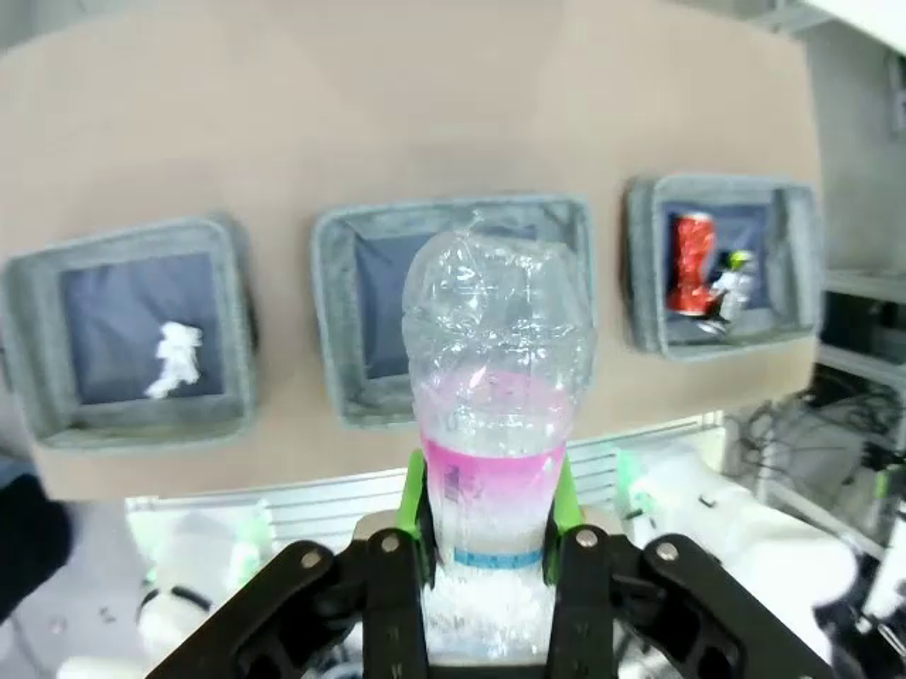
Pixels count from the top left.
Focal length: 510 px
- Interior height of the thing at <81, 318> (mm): 80
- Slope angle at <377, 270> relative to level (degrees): 2
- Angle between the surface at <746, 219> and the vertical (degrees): 89
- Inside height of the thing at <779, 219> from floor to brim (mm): 75
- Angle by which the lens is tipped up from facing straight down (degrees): 17
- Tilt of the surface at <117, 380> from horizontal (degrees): 2
